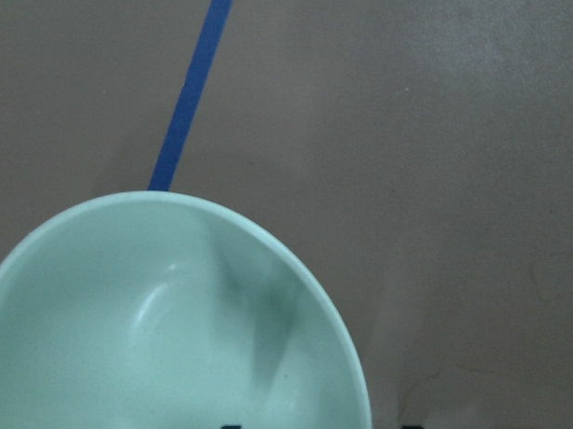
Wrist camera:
Which sits closer to the camera, pixel [408, 309] or pixel [37, 188], in this frame?
Answer:
Pixel [408, 309].
20 centimetres — is pixel [511, 387] closer than that to the camera? (Y/N)
Answer:
Y.
Looking at this photo, what's the depth of pixel [563, 206]?
Answer:
16.1 centimetres.
What depth would a depth sensor at the camera report for pixel [0, 358]?
Answer:
15.2 centimetres.
I want to know how far pixel [0, 358] is from pixel [495, 157].
Answer:
19.7 centimetres.
So how far away from us is pixel [495, 157] in this picture?
Answer:
16.6 centimetres.
depth of pixel [85, 366]
Answer:
17.3 centimetres.
Distance, pixel [408, 309] to pixel [37, 188]?
Answer:
18.0 centimetres.
